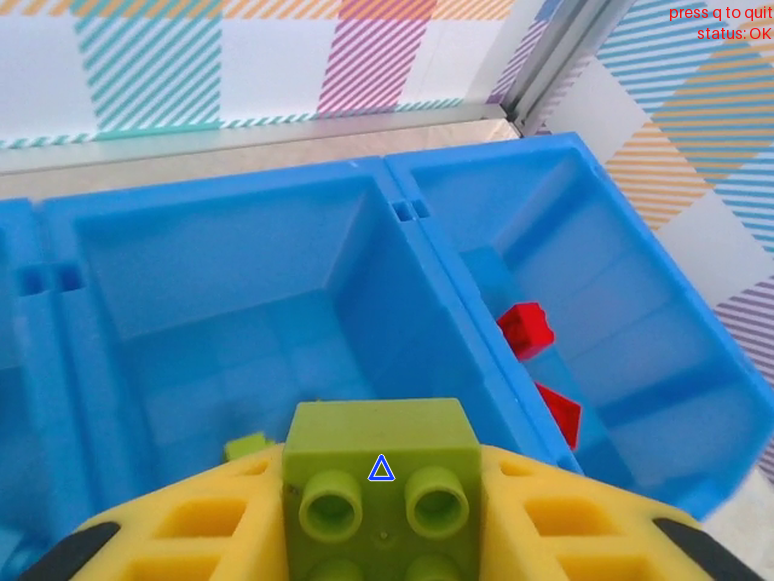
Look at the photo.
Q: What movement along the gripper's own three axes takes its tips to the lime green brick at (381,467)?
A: left by 0.1 cm, up by 1.5 cm, back by 1.3 cm
